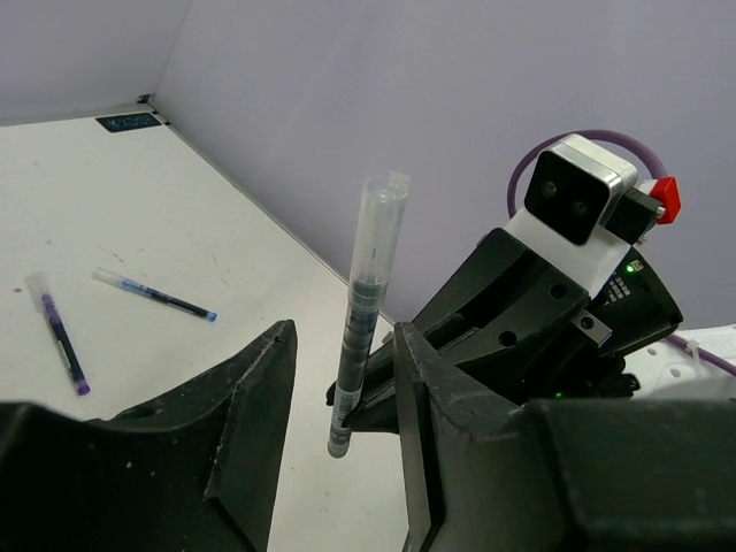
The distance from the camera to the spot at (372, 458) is 0.56 m.
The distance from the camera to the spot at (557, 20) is 0.56 m.
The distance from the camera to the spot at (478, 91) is 0.63 m.
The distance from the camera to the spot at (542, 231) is 0.24 m.
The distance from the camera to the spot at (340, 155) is 0.74 m.
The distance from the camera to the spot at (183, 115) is 0.81 m.
